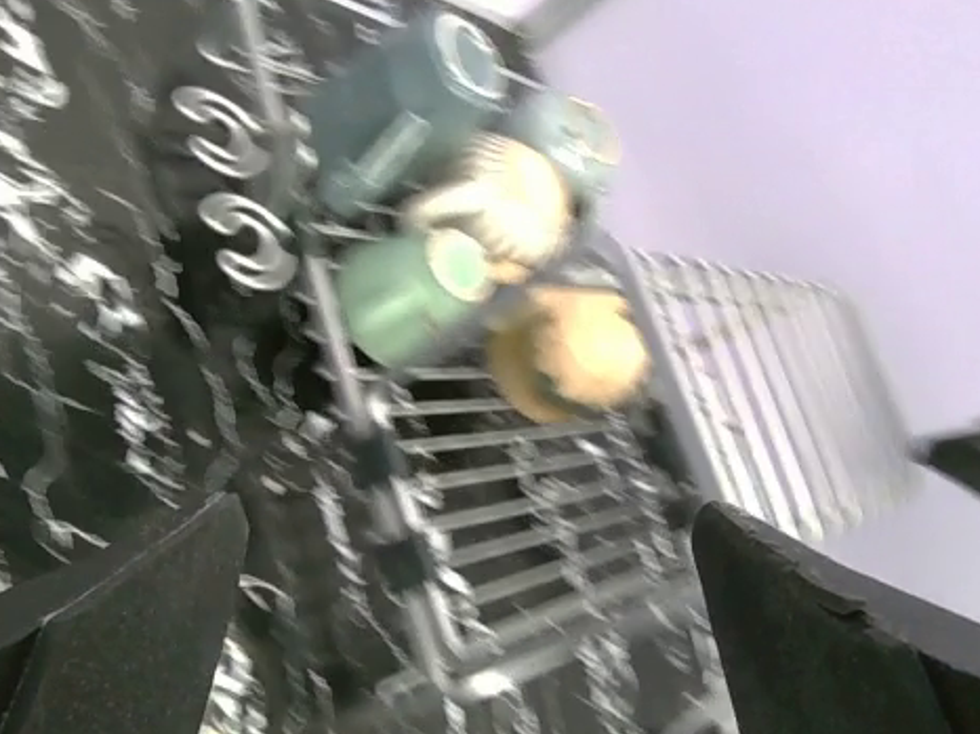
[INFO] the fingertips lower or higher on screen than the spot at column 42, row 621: Higher.
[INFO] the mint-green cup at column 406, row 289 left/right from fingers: Left by 4 centimeters.
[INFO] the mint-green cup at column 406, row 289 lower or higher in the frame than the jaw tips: Higher.
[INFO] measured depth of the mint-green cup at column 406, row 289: 46 centimeters.
